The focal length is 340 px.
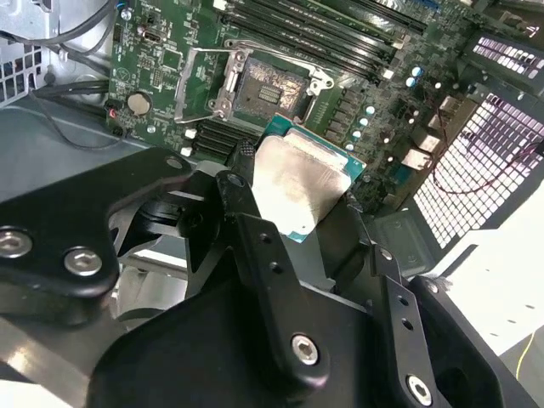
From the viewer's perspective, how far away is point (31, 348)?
0.056 meters

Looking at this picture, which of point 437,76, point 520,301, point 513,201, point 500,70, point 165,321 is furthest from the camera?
point 520,301

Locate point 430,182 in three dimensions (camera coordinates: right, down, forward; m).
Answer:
(0.149, -0.019, 0.312)

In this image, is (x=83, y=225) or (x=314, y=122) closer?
(x=83, y=225)

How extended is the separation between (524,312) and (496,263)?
133 millimetres

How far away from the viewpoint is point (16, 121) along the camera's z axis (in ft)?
0.984

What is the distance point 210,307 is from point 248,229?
2.3 cm

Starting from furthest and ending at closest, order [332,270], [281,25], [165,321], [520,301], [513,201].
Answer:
[520,301] > [281,25] > [513,201] > [332,270] > [165,321]

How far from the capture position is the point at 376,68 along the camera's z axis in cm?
29.1

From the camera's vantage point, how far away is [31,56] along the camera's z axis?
0.288m

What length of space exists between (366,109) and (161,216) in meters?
0.257

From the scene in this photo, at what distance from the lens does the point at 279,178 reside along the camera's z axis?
14.1 centimetres

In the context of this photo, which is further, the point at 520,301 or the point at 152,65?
the point at 520,301

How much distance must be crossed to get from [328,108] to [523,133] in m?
0.154

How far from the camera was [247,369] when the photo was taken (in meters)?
0.062

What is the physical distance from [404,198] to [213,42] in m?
0.234

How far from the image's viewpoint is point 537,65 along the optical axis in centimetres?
20.3

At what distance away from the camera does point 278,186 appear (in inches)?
5.59

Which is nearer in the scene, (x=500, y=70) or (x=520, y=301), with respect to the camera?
(x=500, y=70)

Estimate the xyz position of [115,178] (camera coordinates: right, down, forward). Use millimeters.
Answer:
(-39, -6, 85)

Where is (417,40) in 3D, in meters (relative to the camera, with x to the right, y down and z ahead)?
(0.124, -0.137, 0.282)

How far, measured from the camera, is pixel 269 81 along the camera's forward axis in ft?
0.992
